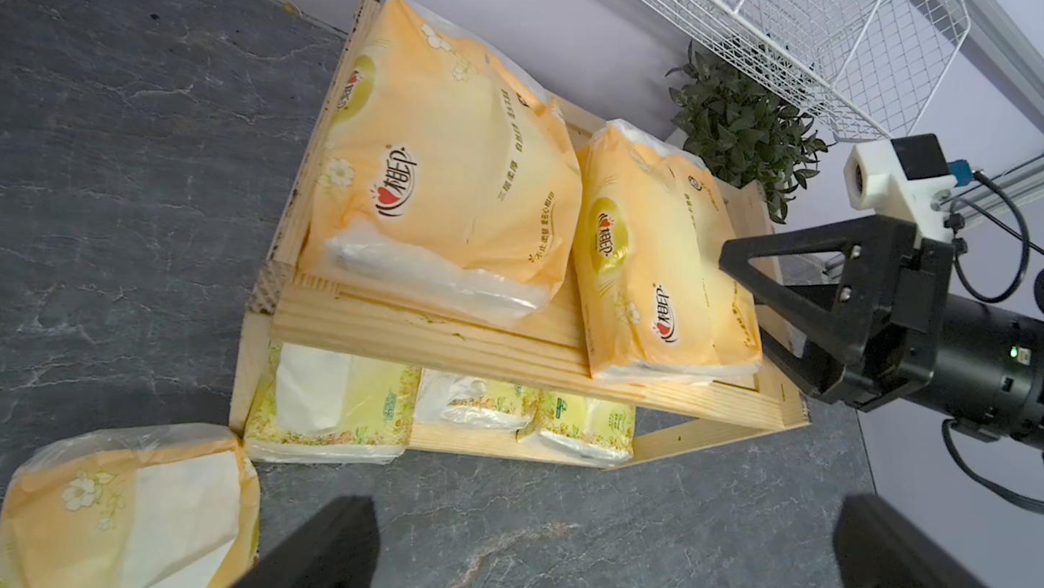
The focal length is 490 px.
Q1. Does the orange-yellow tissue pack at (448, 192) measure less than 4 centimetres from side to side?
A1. No.

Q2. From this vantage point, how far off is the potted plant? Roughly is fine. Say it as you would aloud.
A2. Forty-nine centimetres.

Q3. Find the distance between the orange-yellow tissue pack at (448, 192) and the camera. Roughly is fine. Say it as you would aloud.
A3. Twenty centimetres.

